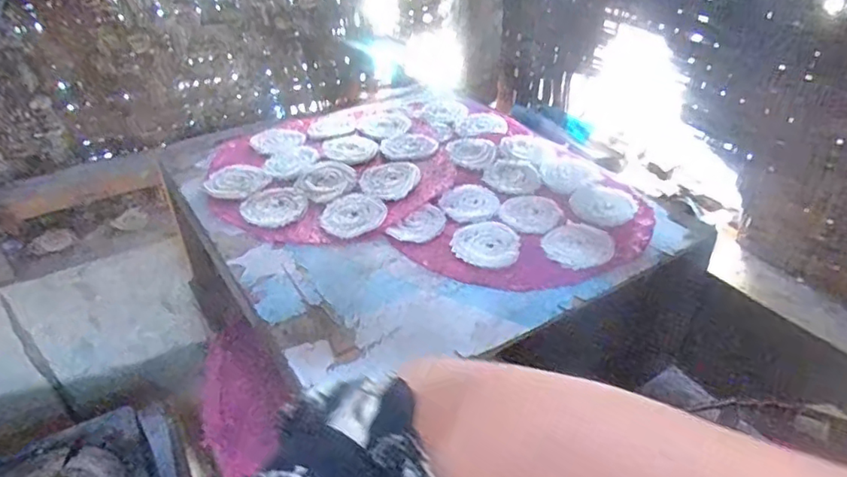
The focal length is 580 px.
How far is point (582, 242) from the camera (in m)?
0.688
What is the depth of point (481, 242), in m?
0.697
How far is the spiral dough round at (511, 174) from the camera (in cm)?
81.2
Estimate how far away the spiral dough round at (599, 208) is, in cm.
75.3
